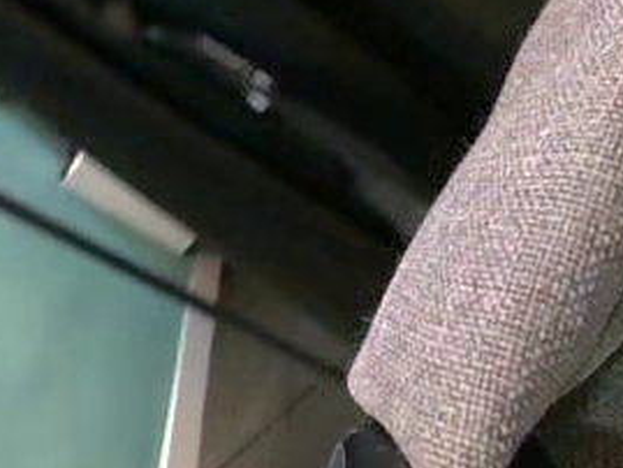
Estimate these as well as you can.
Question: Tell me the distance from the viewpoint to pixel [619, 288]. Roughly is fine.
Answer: 89 millimeters

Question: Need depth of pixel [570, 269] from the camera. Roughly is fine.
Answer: 86 millimeters

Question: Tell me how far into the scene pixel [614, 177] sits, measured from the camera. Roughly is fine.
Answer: 87 millimeters

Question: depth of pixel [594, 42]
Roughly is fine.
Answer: 95 millimeters

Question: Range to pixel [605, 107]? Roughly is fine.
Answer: 90 millimeters

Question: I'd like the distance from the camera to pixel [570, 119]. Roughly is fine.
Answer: 91 millimeters

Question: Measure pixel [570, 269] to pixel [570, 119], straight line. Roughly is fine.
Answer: 15 millimeters

